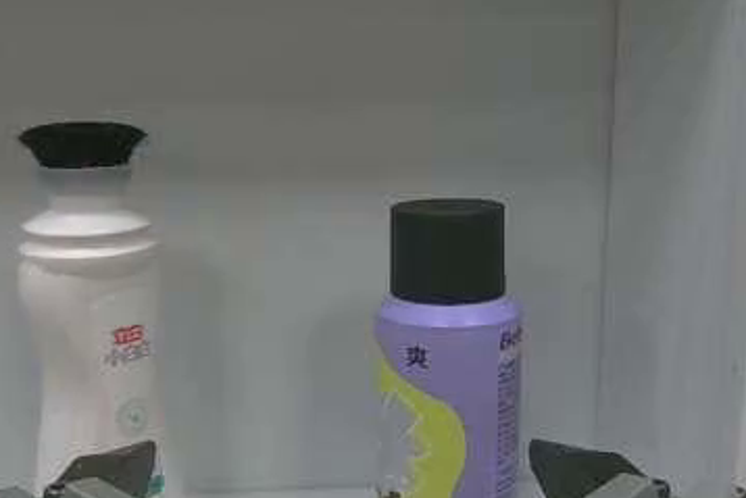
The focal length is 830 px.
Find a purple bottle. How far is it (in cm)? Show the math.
Location: (449, 321)
Opposite edges: (380, 363), (519, 363)
Size in the image = 519 - 380 = 139 px
True size ≈ 4.1 cm
Distance = focal length × true size / size in the image = 830 × 4.1 / 139 = 24.5 cm
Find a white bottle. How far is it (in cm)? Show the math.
Location: (86, 253)
Opposite edges: (30, 320), (155, 313)
Size in the image = √((155 - 30)² + (320 - 313)²) = 125 px
True size ≈ 3.6 cm
Distance = focal length × true size / size in the image = 830 × 3.6 / 125 = 23.9 cm
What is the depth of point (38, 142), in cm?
23.5
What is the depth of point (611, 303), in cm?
31.1
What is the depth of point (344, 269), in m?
0.313
